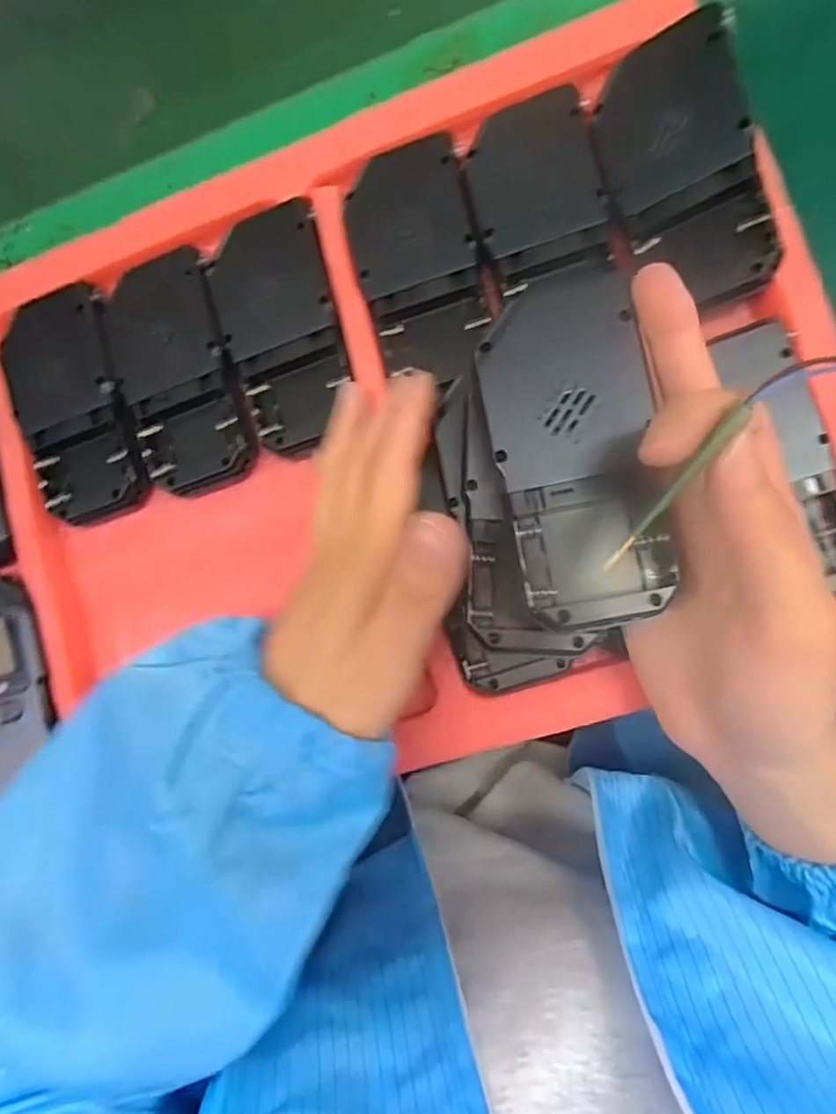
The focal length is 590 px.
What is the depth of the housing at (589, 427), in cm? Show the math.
Endpoints: (550, 276), (619, 626)
Real size ≈ 12.3 cm
Size in pixels = √((619 − 550)² + (626 − 276)²) = 357 px
Depth = focal length × real size ÷ size in pixels = 590 × 12.3 ÷ 357 = 20.3 cm
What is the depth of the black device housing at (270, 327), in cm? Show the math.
Endpoints: (252, 217), (310, 453)
Real size ≈ 11.8 cm
Size in pixels = √((310 − 252)² + (453 − 217)²) = 243 px
Depth = focal length × real size ÷ size in pixels = 590 × 11.8 ÷ 243 = 28.7 cm
